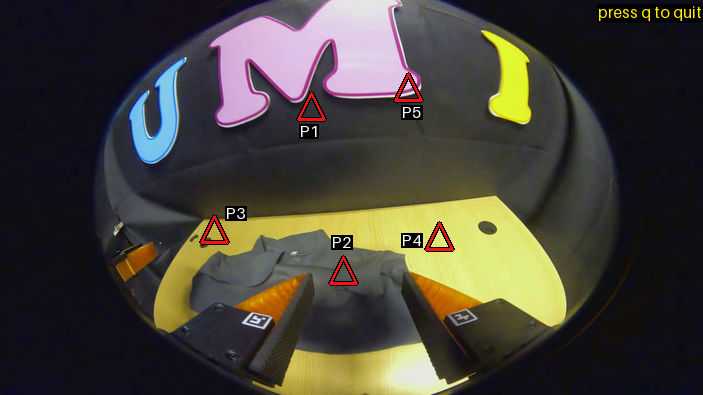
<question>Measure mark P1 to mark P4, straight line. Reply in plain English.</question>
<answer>The actual distance between mark P1 and mark P4 is close to 409 millimeters.</answer>
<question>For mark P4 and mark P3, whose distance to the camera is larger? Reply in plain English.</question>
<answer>Looking at mark P4 and mark P3, the one further back is mark P3.</answer>
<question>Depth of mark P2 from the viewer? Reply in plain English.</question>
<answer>In this image, the depth of mark P2 is roughly 316 millimeters.</answer>
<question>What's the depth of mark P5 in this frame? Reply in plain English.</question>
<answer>Seen from the camera, mark P5 lies at a depth of 230 millimeters.</answer>
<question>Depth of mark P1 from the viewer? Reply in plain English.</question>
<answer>The range from the camera to mark P1 is 257 millimeters.</answer>
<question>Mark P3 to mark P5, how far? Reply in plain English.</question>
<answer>Mark P3 and mark P5 are 733 millimeters apart.</answer>
